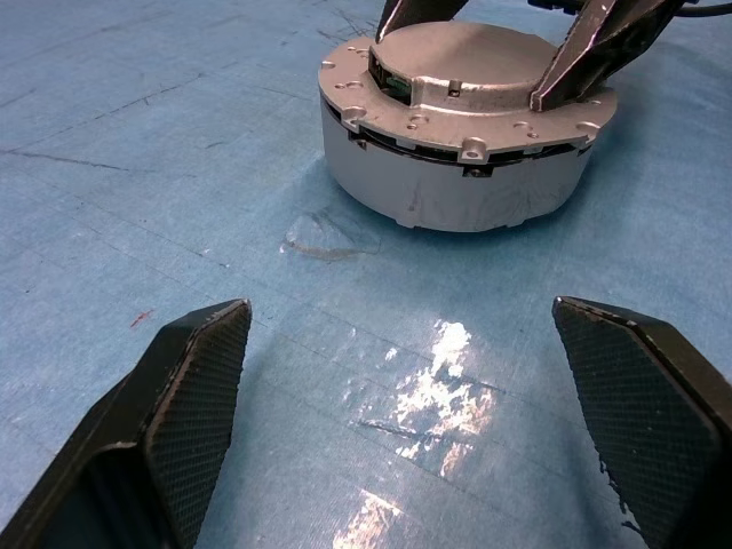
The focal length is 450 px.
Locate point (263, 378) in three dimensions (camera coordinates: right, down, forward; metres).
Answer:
(-0.026, 0.026, 0.114)

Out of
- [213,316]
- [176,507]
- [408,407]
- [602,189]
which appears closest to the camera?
[176,507]

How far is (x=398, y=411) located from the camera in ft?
0.357

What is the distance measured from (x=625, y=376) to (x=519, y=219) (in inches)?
2.86

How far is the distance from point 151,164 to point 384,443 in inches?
5.49

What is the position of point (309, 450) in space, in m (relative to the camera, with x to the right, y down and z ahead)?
(-0.013, 0.039, 0.102)

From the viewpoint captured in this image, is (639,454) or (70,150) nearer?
(639,454)

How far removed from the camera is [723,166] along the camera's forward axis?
0.179 meters

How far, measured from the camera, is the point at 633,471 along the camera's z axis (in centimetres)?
7.4

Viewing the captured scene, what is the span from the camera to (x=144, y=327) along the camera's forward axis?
0.122 metres

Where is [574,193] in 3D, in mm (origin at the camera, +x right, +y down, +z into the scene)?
(78, -32, 166)

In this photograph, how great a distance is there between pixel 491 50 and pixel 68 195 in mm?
154

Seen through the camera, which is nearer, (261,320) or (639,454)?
(639,454)

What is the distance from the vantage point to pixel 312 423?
0.348 feet

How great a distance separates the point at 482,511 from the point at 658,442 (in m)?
0.041

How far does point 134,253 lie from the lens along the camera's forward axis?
141 millimetres

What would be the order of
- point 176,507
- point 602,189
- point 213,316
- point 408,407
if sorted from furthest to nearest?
point 602,189 > point 408,407 > point 213,316 > point 176,507

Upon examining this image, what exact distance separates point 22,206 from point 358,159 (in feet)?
0.397

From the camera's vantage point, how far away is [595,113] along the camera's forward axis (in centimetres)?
12.9

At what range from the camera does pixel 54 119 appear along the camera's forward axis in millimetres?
193

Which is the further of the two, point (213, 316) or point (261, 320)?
point (261, 320)

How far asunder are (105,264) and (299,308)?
0.208ft

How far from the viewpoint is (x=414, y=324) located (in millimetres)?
127
